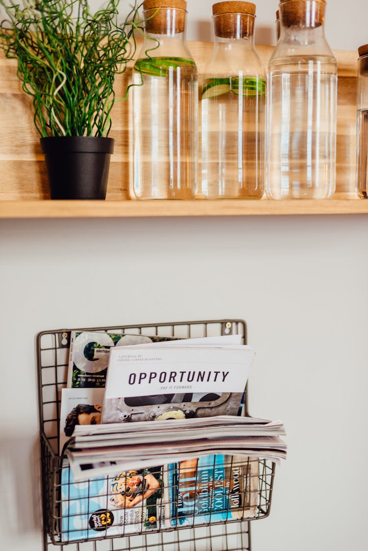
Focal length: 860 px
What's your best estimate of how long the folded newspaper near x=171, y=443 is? 300 mm
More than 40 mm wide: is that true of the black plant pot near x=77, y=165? yes
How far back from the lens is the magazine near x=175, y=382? 1249 mm
